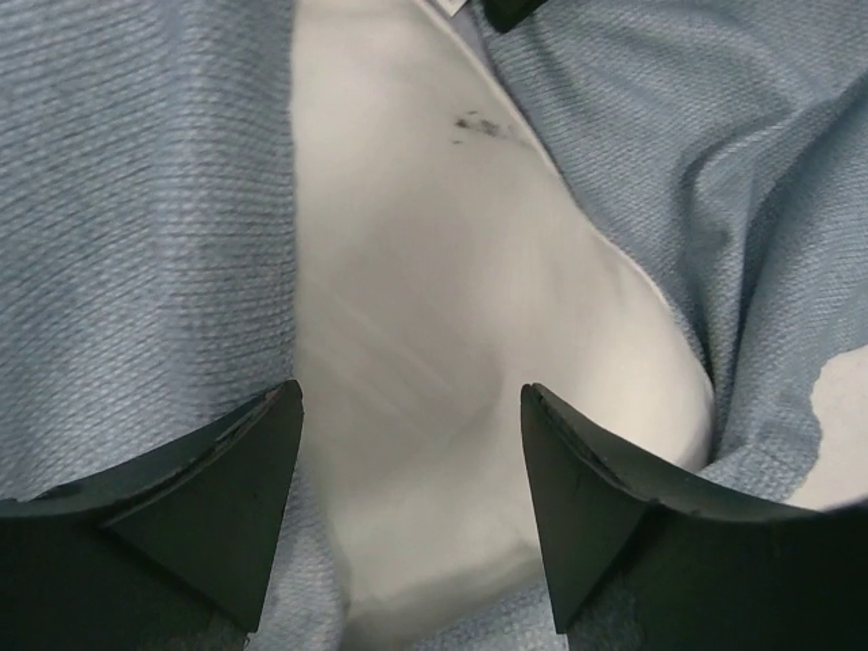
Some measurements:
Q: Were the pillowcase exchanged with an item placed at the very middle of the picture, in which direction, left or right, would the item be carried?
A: left
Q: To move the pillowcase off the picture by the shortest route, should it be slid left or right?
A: left
